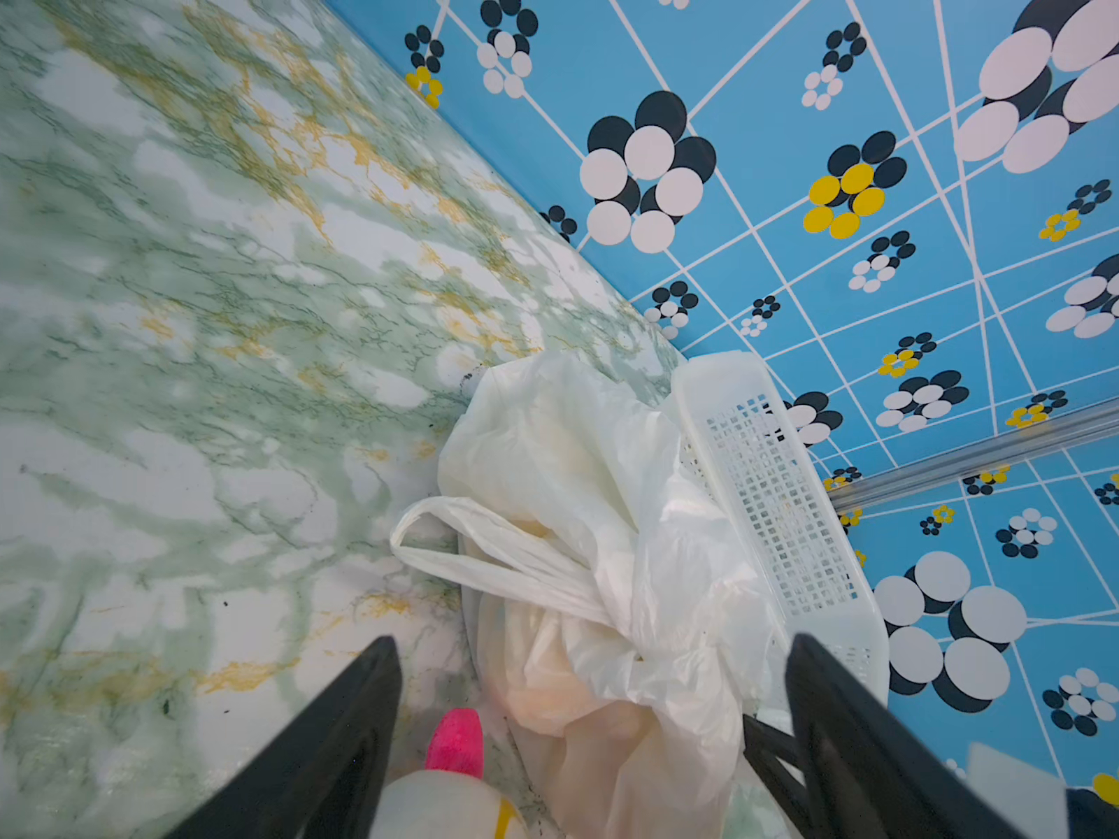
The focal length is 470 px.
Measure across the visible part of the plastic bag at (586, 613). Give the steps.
Actual span ≈ 15.8 cm
Opposite edges: (480, 677), (731, 527)
Span in the image = √((731 - 480)² + (677 - 527)²) = 292 px
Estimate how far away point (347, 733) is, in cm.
7.4
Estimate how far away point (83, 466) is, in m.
0.196
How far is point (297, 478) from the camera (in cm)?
25.4
